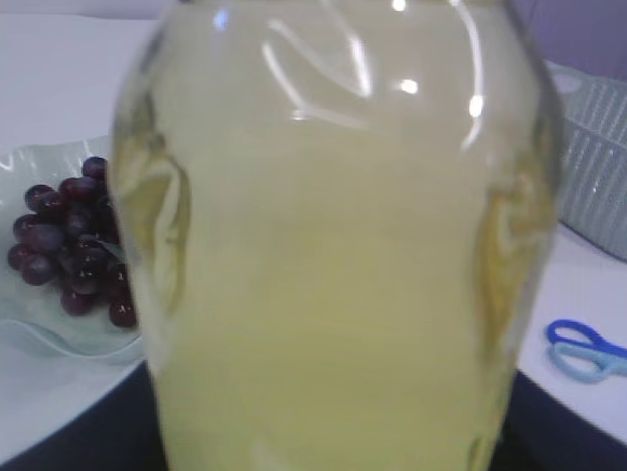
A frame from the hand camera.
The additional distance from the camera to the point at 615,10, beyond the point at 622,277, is seventy-nine centimetres.
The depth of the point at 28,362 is twenty-nine centimetres.
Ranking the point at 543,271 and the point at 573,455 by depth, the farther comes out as the point at 543,271.
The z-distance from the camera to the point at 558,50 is one hundred twenty-two centimetres.
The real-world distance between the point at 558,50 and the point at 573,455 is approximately one hundred thirty-five centimetres.
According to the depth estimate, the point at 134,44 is seventy-six centimetres from the camera.
